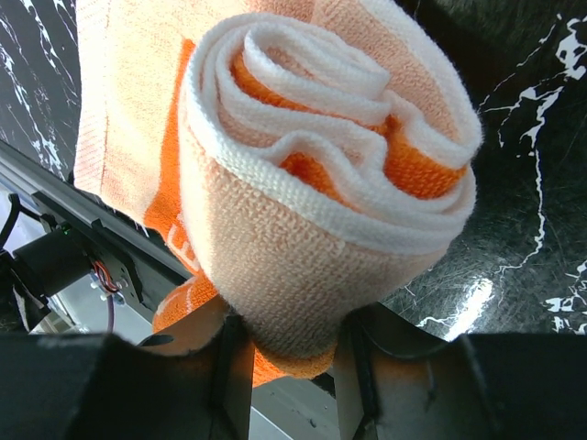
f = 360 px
**Question:** Depth estimate for the towel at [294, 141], please.
**Answer:** 0.080 meters

